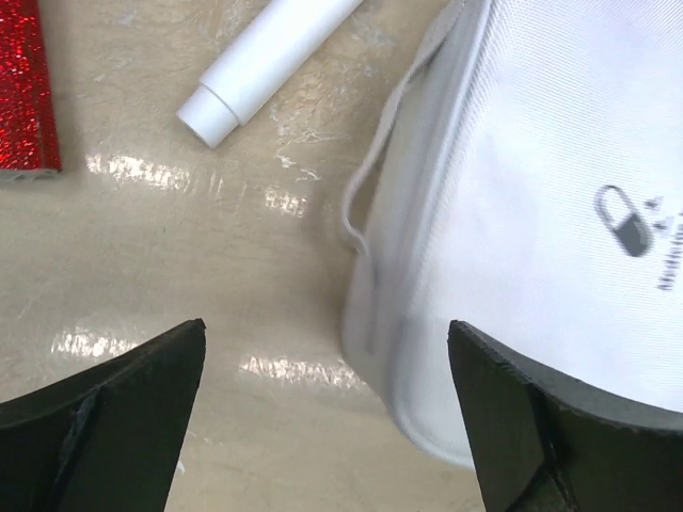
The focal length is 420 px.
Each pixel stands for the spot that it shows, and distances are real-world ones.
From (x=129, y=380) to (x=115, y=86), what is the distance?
0.603ft

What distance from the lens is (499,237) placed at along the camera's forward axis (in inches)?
6.84

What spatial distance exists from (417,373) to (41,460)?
0.128 metres

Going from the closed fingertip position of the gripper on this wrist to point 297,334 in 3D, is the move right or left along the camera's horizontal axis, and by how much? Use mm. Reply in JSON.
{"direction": "left", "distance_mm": 23}

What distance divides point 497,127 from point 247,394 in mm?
194

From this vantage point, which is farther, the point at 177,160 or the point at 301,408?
the point at 301,408

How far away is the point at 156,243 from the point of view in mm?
226

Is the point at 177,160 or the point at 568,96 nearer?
the point at 568,96

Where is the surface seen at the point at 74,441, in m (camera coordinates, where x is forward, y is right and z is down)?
(0.076, -0.050, 0.033)

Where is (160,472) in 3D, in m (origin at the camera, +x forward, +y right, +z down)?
(0.111, -0.051, 0.057)

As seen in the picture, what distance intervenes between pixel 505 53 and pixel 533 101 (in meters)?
0.023

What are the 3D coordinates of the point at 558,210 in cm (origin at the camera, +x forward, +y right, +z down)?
(18.1, 9.2, -2.1)

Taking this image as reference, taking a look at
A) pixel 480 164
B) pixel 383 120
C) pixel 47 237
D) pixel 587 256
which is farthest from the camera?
pixel 383 120

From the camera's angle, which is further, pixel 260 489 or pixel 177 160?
pixel 260 489

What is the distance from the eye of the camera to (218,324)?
237 millimetres

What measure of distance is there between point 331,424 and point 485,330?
0.130 metres

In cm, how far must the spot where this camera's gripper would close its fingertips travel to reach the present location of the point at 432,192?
6.7

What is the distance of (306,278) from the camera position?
0.818 feet

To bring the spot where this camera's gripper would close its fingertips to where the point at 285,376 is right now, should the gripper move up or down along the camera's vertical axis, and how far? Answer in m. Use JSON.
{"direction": "down", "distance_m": 0.045}

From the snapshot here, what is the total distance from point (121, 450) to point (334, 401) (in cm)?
17.8

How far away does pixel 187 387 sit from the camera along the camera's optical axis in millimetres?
130

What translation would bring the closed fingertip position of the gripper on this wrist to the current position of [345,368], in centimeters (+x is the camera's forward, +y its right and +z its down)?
(11.1, 0.6, 4.3)

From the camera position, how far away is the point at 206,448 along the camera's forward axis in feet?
0.784

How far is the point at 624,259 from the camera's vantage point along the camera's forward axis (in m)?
0.193

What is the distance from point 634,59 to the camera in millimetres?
185

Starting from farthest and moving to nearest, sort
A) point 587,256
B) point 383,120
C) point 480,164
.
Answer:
point 383,120 > point 587,256 > point 480,164

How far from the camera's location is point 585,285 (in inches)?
7.42
